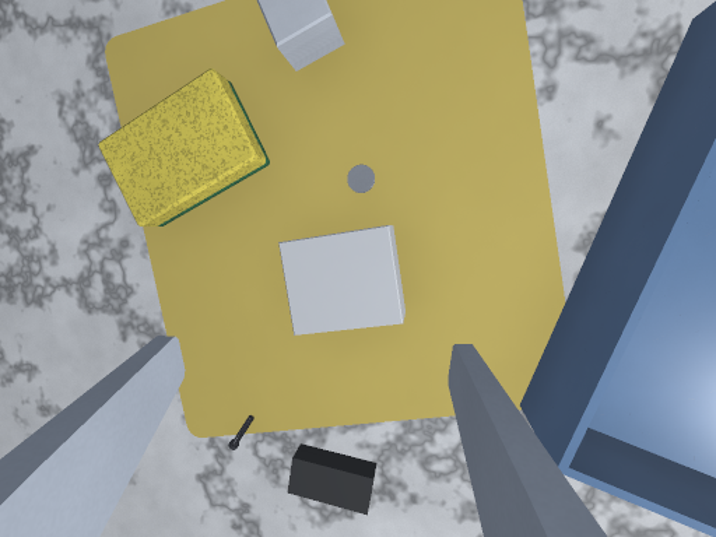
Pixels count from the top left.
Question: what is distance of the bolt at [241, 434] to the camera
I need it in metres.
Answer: Approximately 0.294 metres.

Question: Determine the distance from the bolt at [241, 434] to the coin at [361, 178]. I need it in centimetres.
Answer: Approximately 21.8 centimetres.

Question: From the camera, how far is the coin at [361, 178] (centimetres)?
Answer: Approximately 26.2 centimetres.

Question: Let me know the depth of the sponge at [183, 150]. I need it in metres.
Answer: Approximately 0.257 metres.

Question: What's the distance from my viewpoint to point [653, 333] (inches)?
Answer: Approximately 9.4 inches.

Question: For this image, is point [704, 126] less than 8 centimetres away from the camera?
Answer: No.

